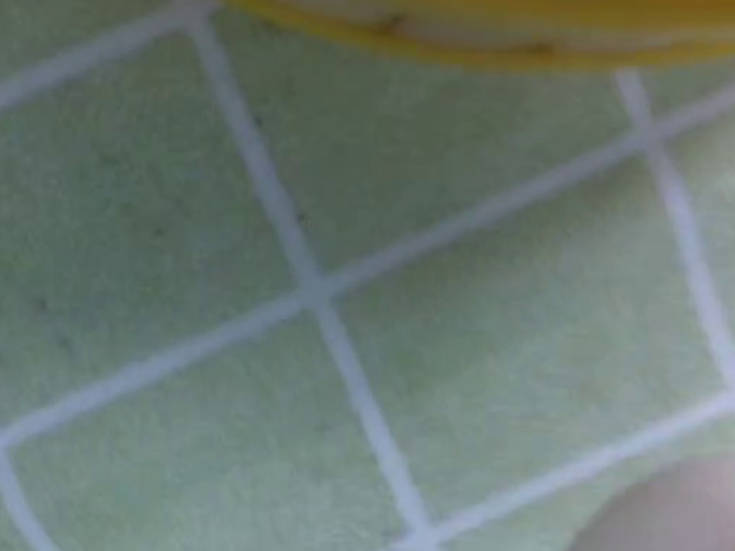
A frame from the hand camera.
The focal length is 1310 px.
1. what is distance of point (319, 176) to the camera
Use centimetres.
16.9
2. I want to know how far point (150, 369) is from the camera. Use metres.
0.171
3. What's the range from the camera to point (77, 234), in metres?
0.167
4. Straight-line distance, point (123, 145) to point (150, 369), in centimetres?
2.9
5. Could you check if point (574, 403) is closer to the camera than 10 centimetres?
no
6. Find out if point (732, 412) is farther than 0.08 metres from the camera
yes
